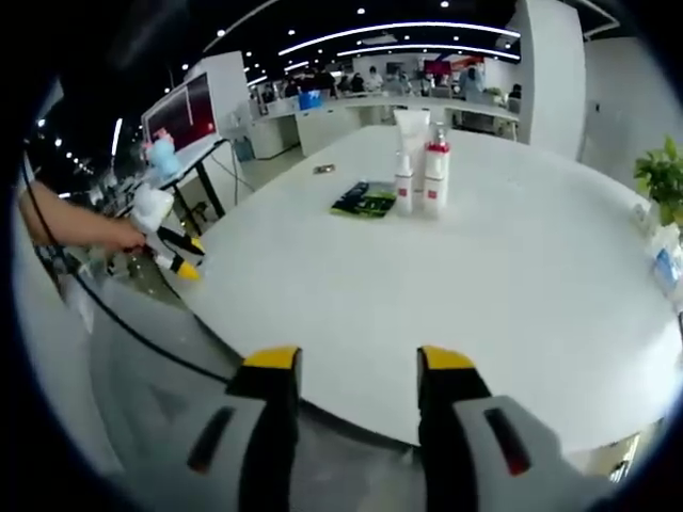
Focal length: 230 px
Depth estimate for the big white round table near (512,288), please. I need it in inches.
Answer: Roughly 9.9 in.
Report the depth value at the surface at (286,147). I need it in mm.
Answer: Roughly 3684 mm from the viewpoint.
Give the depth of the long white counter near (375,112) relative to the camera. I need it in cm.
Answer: Somewhere near 280.4 cm.
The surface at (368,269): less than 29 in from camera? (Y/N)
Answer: Y
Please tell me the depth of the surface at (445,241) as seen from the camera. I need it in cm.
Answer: Approximately 33.9 cm.
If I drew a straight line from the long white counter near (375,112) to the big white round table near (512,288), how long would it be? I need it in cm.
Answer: Roughly 326.8 cm.
